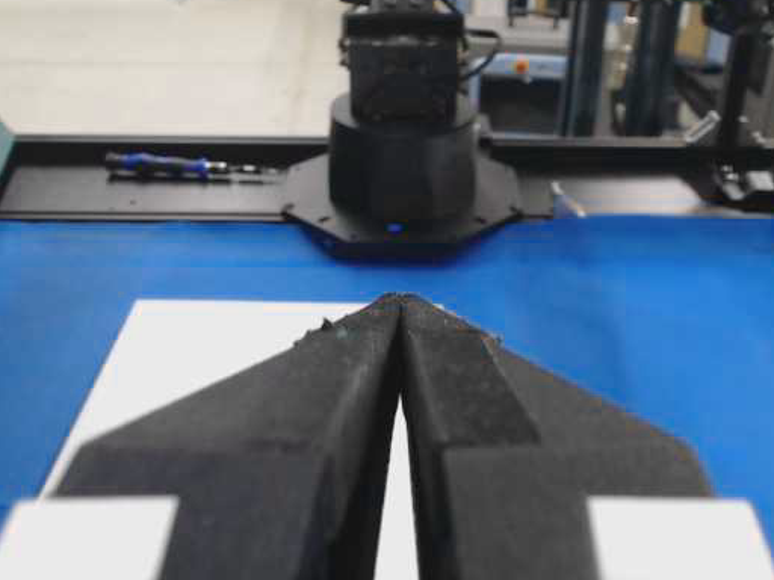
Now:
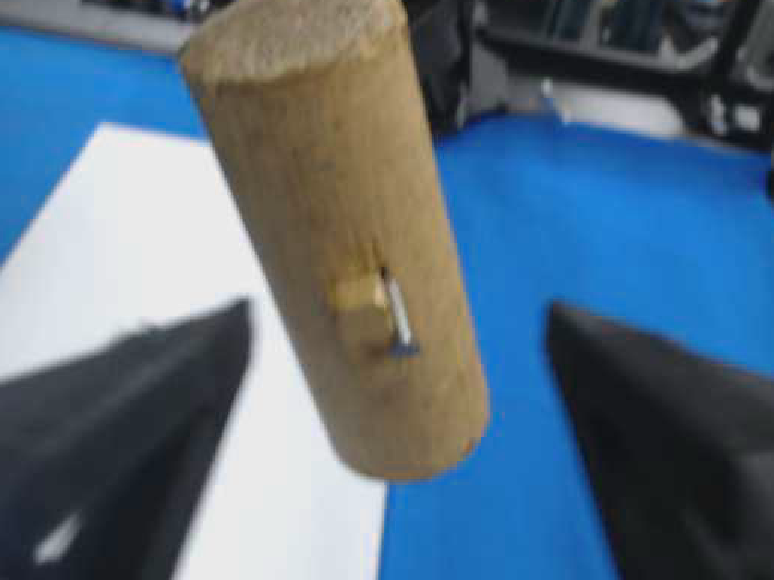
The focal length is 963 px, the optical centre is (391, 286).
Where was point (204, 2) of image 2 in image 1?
[222, 165]
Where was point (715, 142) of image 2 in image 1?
[733, 209]
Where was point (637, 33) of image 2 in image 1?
[649, 106]
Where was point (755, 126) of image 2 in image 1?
[769, 187]
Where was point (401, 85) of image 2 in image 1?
moved
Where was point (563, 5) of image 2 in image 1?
[572, 92]
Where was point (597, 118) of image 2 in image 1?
[613, 206]
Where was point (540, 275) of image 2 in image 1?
[577, 373]
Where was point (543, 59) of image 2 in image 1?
[551, 158]
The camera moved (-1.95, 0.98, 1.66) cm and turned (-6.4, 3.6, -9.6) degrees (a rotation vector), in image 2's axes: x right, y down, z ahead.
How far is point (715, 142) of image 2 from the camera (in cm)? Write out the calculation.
Match in image 1: (733, 209)
Lens distortion: small
Corrected for the turn = (733, 209) rotated by (6.4, -3.6, 9.6) degrees = (687, 156)
Parallax in x = 687 − 715 = -28 px
Pixels from centre = 687 − 391 = 296 px
Depth = (focal length × move right − pixels from centre × move ahead) ÷ parallax = (963 × (-1.95) − 296 × 1.66) ÷ (-28) = (-1877.85 − 491.36) ÷ (-28) = -2369.21 ÷ (-28) = 84.6 cm
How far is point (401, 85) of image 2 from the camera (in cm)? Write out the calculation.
Match in image 1: it moved, so can't triangulate
Estimated depth ≈ 16.7 cm
